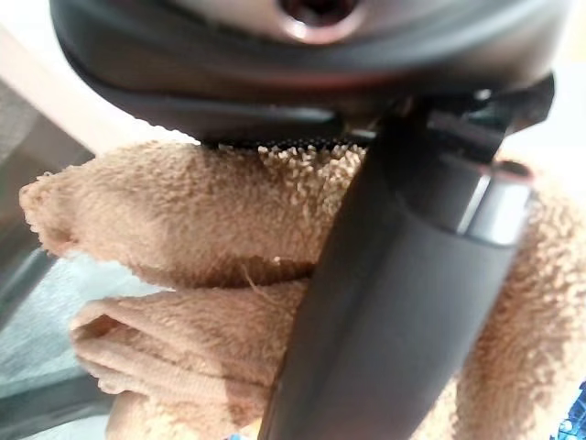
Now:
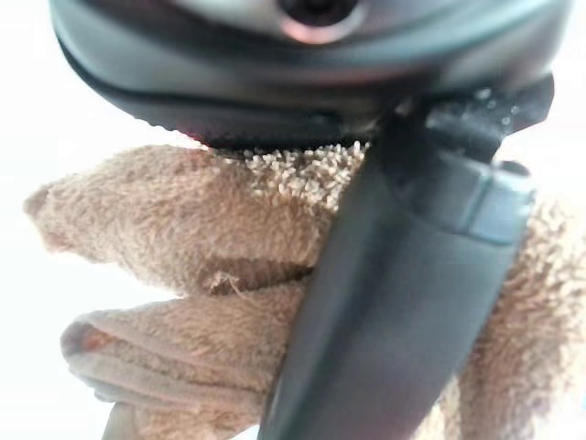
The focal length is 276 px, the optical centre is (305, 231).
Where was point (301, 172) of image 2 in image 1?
moved
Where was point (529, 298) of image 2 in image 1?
moved
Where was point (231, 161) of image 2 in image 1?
moved
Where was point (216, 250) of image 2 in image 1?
moved
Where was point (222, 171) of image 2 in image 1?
moved
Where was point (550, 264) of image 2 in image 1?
moved
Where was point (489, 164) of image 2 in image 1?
on the gripper
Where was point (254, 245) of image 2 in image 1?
moved
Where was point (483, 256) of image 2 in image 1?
moved
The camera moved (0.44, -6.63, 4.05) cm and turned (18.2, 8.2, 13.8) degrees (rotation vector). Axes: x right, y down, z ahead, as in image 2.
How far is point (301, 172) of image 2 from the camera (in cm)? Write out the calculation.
Same point in image 1: it moved, so can't triangulate
Depth by eye ≈ 7.0 cm
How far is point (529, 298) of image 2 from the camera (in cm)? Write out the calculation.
Same point in image 1: it moved, so can't triangulate
Depth by eye ≈ 6.3 cm
